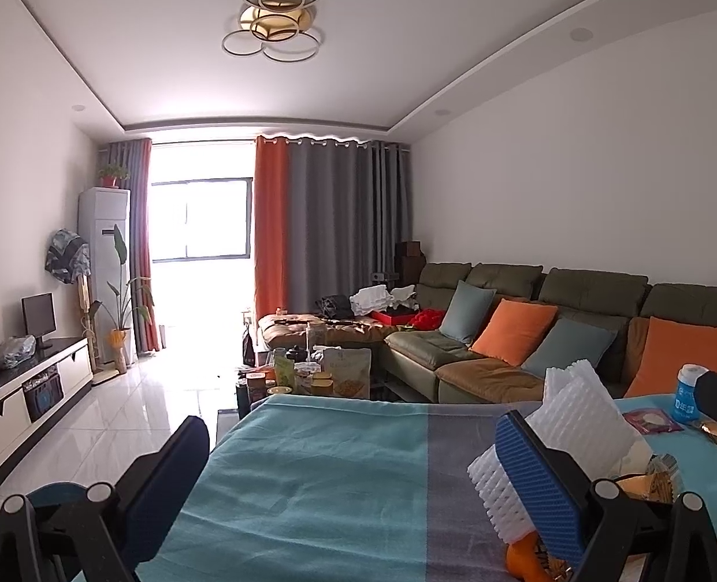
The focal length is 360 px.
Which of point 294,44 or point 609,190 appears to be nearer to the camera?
point 609,190

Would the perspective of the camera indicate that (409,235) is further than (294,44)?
Yes

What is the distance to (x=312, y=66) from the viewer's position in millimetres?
2258

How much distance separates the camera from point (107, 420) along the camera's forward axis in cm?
168.9

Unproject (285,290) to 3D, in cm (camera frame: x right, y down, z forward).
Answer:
(-75.5, -1.3, 361.5)

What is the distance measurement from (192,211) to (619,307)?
12.395 ft

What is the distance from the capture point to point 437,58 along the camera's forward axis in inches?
83.05

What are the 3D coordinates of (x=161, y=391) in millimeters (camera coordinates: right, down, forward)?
(-1451, 722, 2247)

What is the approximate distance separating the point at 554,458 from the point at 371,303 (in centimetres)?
296.0

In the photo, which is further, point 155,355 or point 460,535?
point 155,355

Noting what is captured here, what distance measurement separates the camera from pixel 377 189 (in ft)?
12.529

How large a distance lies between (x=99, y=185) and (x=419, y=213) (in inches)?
132.77

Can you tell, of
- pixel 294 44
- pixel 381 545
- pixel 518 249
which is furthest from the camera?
pixel 518 249

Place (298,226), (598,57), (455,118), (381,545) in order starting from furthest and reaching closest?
(298,226) > (455,118) > (598,57) > (381,545)

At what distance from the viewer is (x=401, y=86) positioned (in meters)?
2.604

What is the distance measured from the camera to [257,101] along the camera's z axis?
276.0 cm

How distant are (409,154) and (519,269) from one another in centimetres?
232.3

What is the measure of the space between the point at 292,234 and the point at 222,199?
86.9cm

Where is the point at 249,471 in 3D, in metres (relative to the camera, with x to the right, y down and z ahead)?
(-0.103, 0.168, 0.291)

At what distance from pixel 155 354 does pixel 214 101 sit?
8.170 feet

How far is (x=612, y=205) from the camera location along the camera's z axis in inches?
61.35

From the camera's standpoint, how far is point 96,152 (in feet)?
9.164

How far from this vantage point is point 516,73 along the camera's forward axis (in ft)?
6.734
